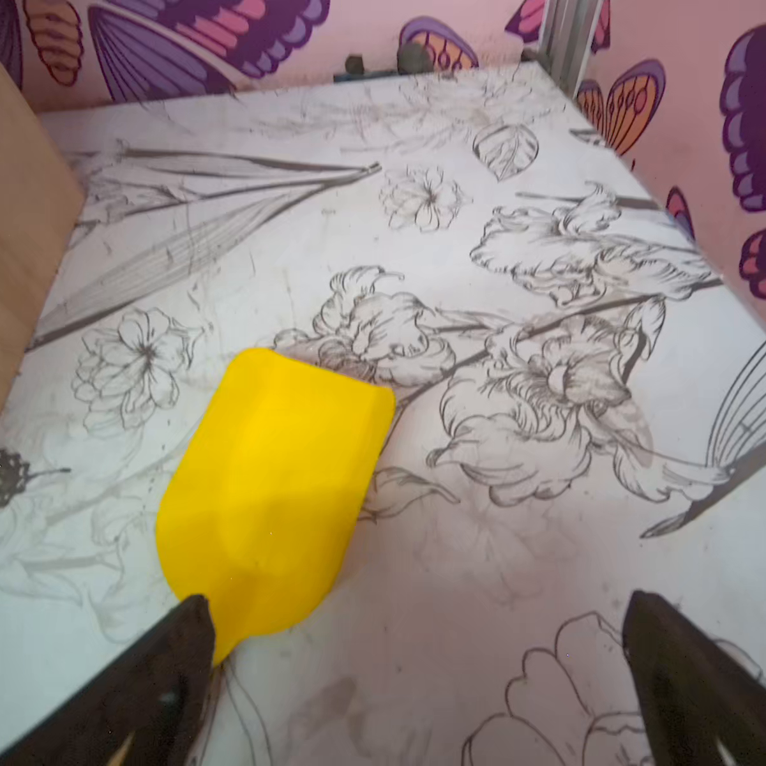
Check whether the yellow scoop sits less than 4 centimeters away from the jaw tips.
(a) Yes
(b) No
(b)
